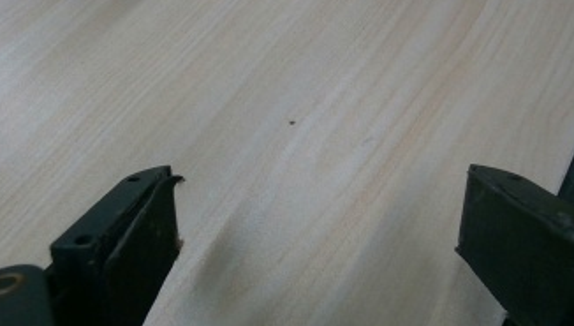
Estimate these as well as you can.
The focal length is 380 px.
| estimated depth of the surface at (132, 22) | 6.4 inches |
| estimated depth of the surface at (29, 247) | 4.9 inches |
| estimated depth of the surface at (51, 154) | 5.5 inches |
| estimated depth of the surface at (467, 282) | 4.3 inches |
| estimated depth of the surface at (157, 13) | 6.4 inches |
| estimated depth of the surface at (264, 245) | 4.6 inches |
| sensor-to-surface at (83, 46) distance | 6.3 inches |
